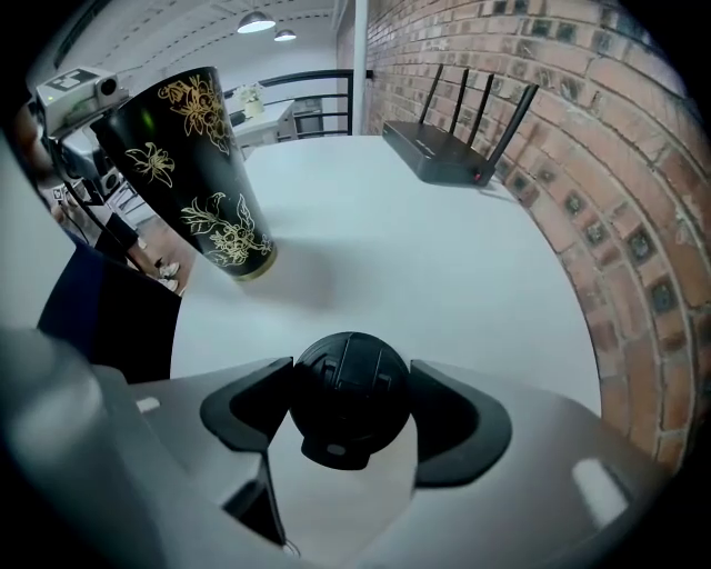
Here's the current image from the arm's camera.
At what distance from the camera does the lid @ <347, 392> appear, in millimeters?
About 93mm
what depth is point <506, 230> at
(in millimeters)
About 216mm
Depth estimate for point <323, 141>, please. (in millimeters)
About 345mm
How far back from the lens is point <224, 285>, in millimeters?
About 163mm
